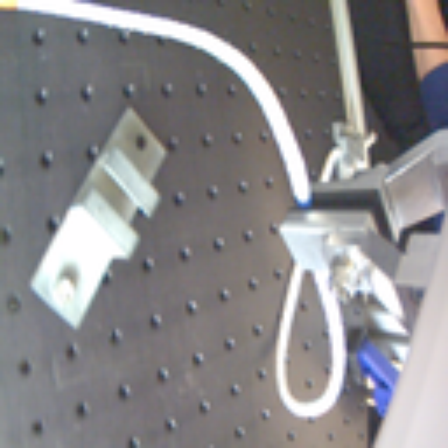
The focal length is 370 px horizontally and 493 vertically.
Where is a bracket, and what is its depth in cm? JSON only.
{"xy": [96, 218], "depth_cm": 16.4}
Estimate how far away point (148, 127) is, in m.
0.214
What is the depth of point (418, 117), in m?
0.755
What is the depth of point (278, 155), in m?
0.279
